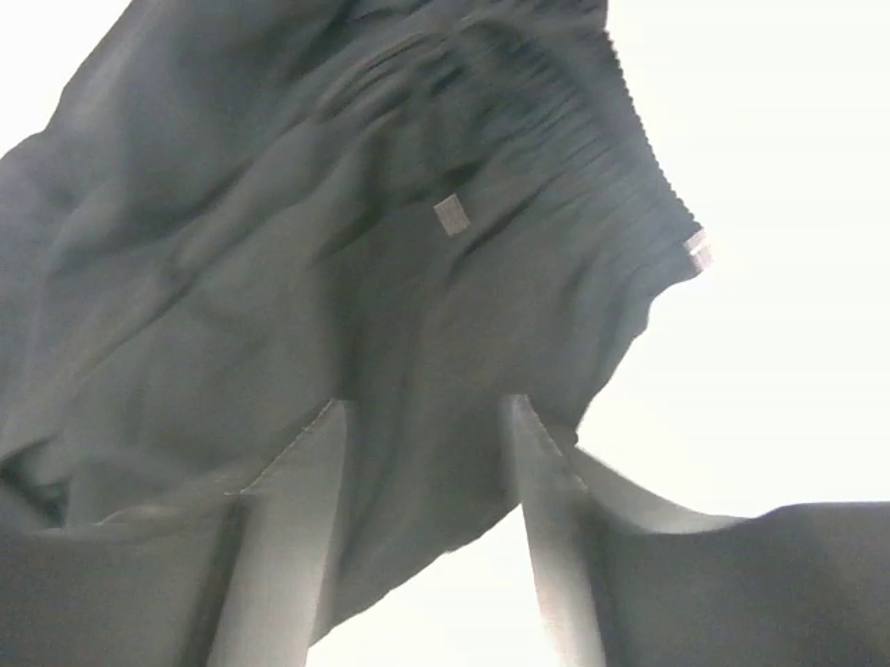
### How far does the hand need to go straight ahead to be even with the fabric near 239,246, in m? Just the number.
0.114

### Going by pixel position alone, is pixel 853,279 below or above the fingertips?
above

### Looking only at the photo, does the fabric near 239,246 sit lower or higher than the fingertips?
higher

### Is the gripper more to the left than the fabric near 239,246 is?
no

